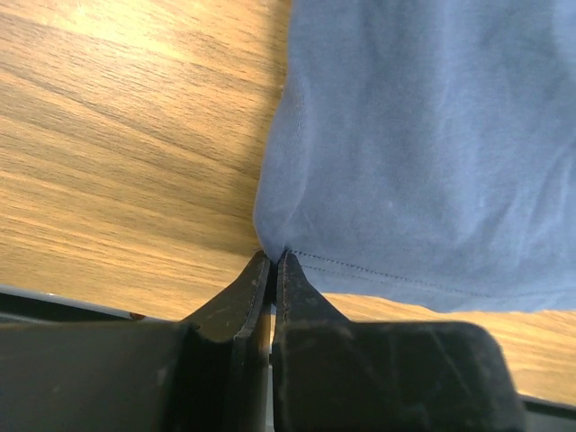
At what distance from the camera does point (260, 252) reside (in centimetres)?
14.2

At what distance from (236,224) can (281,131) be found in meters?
0.045

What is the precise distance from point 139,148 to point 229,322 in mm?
77

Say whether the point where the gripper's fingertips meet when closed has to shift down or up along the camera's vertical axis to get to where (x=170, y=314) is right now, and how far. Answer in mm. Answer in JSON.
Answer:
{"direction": "down", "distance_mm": 30}

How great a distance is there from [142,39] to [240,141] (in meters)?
0.042

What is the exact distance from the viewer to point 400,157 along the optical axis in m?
0.127

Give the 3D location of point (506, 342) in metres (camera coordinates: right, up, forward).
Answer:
(0.132, -0.074, 0.213)

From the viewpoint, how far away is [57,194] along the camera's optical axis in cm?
13.1

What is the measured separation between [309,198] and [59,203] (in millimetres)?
95

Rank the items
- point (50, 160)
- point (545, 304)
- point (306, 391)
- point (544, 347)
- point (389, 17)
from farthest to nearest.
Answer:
point (544, 347)
point (545, 304)
point (50, 160)
point (389, 17)
point (306, 391)

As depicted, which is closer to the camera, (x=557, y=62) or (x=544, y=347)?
(x=557, y=62)

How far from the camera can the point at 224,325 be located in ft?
0.244

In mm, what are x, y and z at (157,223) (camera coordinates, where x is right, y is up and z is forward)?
(-54, -1, 142)

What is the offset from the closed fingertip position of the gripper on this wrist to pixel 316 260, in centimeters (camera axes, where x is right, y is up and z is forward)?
(1.7, -0.1, 0.5)

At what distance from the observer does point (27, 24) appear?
0.098 meters

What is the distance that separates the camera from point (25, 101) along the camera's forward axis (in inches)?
4.34

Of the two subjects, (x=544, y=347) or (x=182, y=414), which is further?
(x=544, y=347)

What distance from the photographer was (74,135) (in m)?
0.118

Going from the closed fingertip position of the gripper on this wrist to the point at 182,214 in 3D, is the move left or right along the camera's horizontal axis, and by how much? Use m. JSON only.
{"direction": "left", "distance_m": 0.037}

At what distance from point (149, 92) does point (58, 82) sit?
0.090 ft

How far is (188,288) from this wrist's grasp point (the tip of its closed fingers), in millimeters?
47

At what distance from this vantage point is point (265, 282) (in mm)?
109

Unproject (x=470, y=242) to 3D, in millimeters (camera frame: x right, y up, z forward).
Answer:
(77, -9, 151)

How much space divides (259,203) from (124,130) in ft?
0.173

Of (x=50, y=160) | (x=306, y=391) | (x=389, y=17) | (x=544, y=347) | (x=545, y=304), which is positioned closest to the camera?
(x=306, y=391)

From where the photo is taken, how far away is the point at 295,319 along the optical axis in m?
0.078
